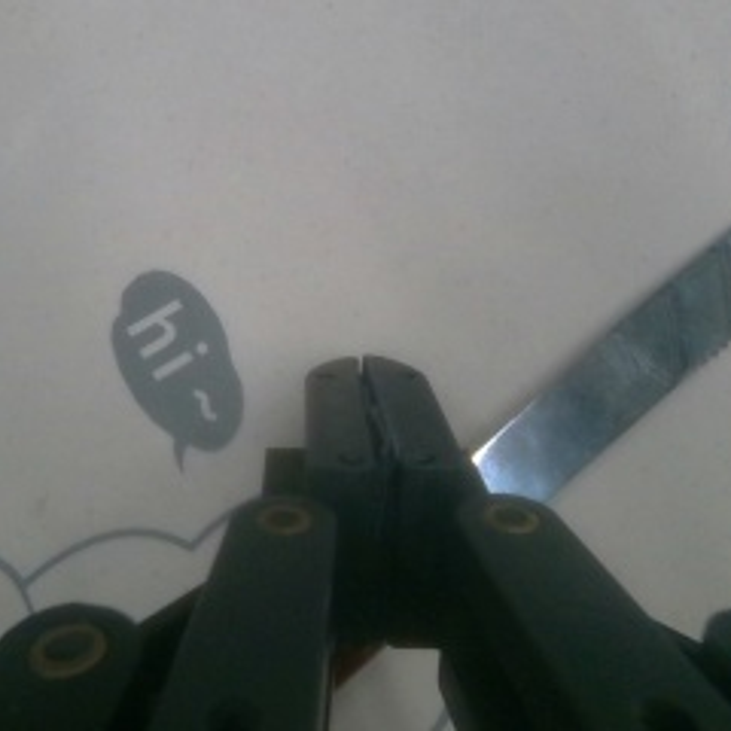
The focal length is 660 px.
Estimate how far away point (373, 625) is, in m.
0.08
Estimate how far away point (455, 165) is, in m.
0.12
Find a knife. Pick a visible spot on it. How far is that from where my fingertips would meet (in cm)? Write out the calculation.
Where the fingertips would meet: at (352, 403), depth ≈ 11.2 cm
Knife: at (717, 296), depth ≈ 12.2 cm
Forward = object depth - fingertip depth = 12.2 - 11.2 = 1.0 cm
Right of the fingertips ≈ 6.9 cm
Down from the fingertips ≈ -1.9 cm
Straight-line distance = √(forward² + right² + down²) = √(1.0² + 6.9² + (-1.9)²) = 7.2 cm
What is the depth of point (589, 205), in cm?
12.4
